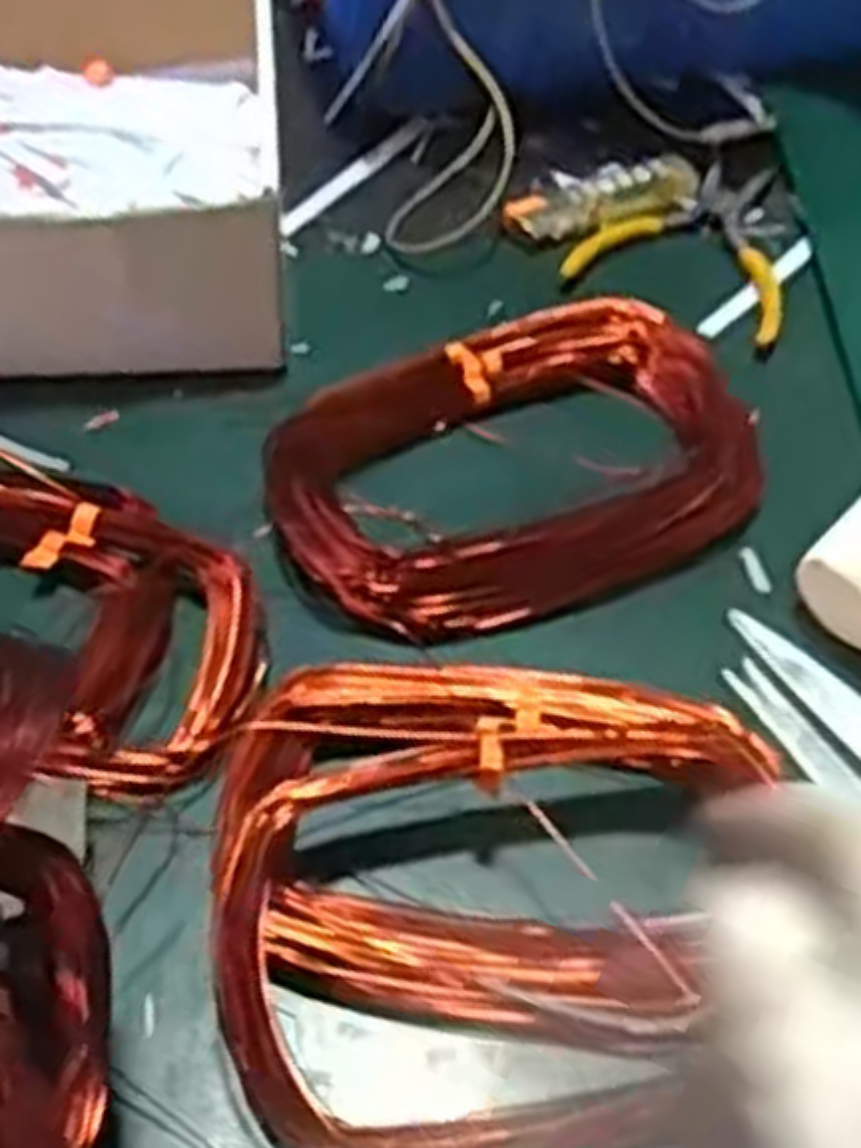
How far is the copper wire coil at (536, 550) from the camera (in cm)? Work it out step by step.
Edge pixels: (286, 560), (741, 399)
True span ≈ 17.4 cm
Span in the image = √((741 - 286)² + (560 - 399)²) = 483 px
Focal length ≈ 1490 px
Distance = focal length × true span / span in the image = 1490 × 17.4 / 483 = 53.7 cm
